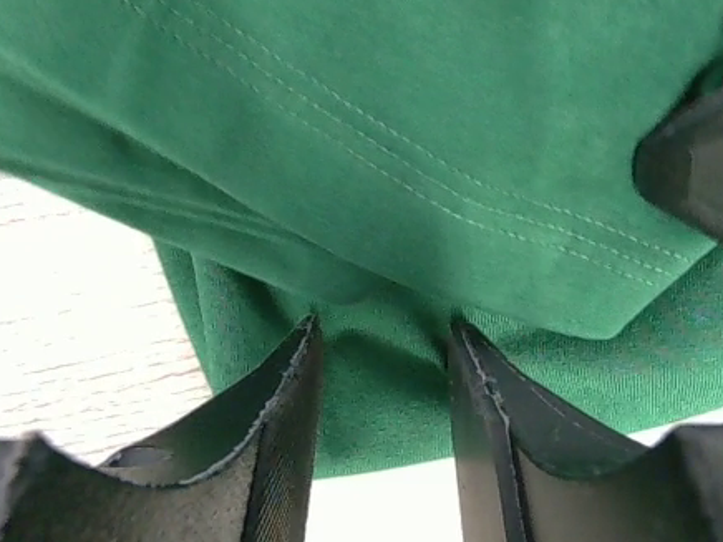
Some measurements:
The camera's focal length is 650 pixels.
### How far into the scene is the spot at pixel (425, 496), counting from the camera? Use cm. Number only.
17.2

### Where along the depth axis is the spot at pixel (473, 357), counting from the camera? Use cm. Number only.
12.1

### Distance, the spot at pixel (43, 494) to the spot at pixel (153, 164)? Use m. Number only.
0.077

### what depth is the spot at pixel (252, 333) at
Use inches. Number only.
5.6

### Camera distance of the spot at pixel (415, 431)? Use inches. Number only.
5.9

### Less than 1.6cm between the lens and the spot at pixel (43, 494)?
No

